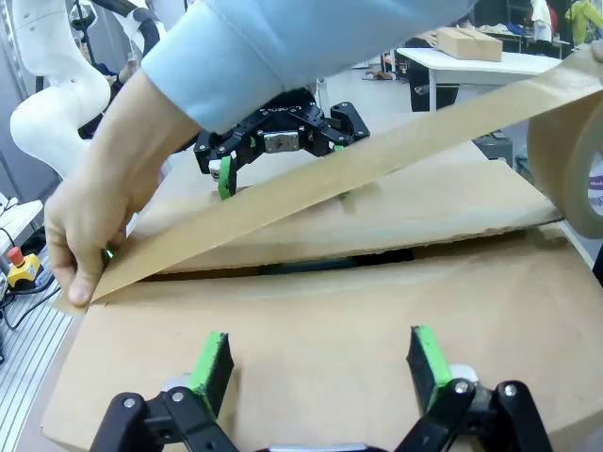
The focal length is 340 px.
What's the camera depth reading for the point at (202, 391)? (Unit: m) Round it.
Approx. 0.10 metres.
Please identify which of the point at (24, 141) and the point at (482, 402) is nearest the camera.
The point at (482, 402).
At what distance from the camera does the point at (120, 423) appear? (Unit: m) Round it.
Approx. 0.08 metres.
